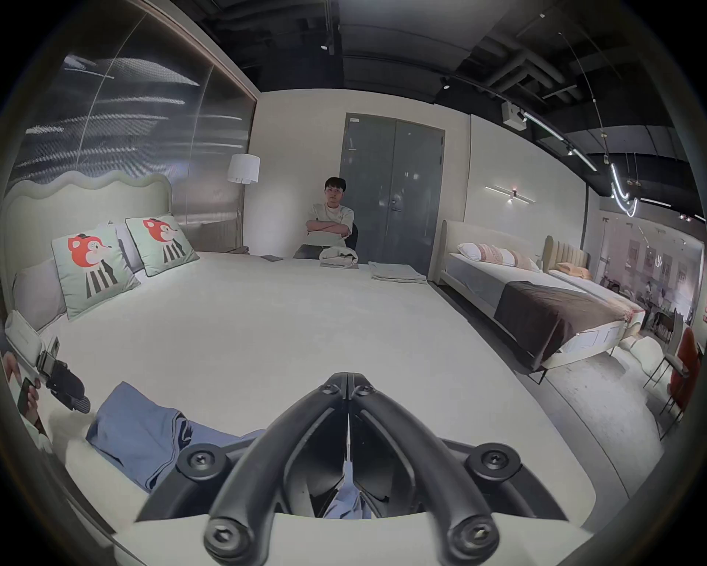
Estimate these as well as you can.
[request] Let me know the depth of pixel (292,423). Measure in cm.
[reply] 6.4 centimetres
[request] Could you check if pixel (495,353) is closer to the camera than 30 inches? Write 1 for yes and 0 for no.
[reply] 1
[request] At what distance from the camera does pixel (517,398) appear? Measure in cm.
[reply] 32.1 centimetres
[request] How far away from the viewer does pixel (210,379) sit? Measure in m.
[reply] 0.315 metres
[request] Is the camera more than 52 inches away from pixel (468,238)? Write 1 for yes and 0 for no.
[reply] 1
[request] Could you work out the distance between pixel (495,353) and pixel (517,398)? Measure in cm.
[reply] 18.2 centimetres
